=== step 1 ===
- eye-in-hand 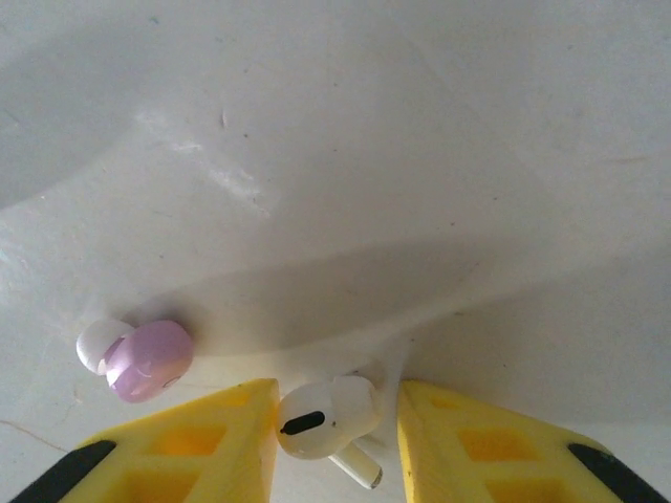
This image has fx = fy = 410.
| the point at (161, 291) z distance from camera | 91 mm |
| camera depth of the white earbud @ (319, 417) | 80 mm |
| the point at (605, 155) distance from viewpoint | 62 mm |
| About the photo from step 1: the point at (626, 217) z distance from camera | 65 mm |
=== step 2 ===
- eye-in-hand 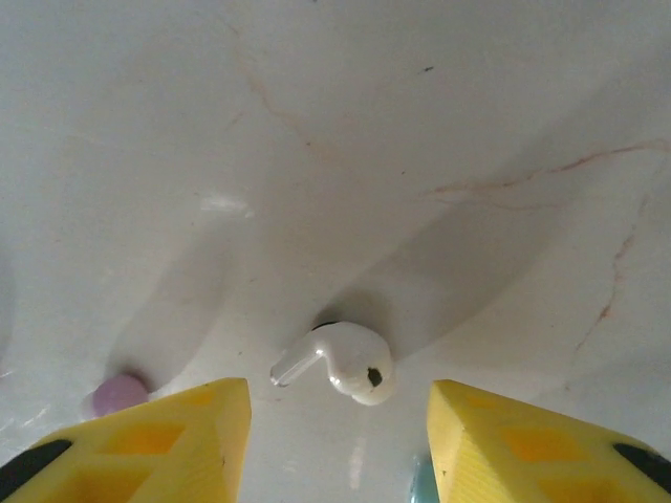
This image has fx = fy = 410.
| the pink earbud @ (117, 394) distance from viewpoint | 121 mm |
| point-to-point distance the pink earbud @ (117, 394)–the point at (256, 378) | 43 mm |
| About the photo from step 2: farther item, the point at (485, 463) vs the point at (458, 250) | the point at (458, 250) |
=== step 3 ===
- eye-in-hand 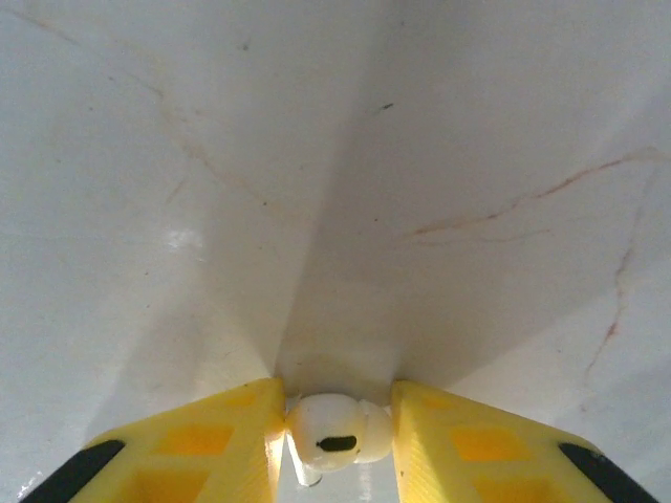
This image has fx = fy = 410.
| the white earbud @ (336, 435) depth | 81 mm |
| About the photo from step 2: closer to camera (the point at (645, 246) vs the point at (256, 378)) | the point at (645, 246) |
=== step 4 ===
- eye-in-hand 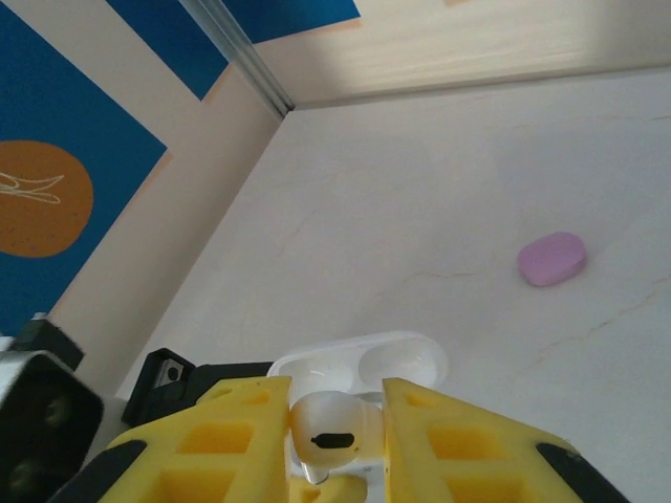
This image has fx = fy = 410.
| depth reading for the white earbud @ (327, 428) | 79 mm |
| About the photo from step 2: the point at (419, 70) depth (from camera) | 67 mm |
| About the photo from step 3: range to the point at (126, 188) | 67 mm |
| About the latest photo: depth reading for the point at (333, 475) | 134 mm |
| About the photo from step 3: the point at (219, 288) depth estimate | 77 mm |
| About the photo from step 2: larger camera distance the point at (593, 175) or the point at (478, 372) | the point at (478, 372) |
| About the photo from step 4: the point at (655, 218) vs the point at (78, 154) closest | the point at (655, 218) |
